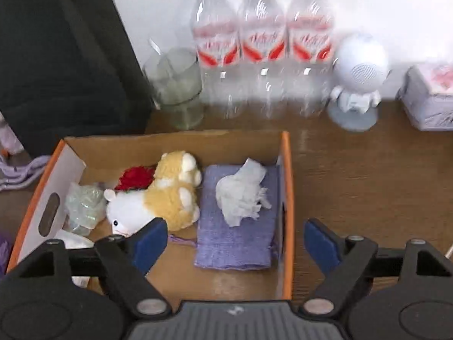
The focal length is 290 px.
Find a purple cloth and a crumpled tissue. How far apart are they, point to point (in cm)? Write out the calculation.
Purple cloth: pixel (234, 248), depth ≈ 30.1 cm
Crumpled tissue: pixel (241, 192), depth ≈ 32.0 cm
Difference across the image ≈ 6.0 cm
Depth difference = 32.0 − 30.1 = 1.9 cm
Straight-line distance = √(difference across the image² + depth difference²) = √(6.0² + 1.9²) = 6.3 cm
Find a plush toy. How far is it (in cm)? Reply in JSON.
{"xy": [163, 193], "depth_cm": 30.7}
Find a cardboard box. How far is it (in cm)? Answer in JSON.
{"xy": [286, 186], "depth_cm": 28.1}
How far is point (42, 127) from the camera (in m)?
0.40
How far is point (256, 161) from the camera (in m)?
0.36
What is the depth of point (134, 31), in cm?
38.5
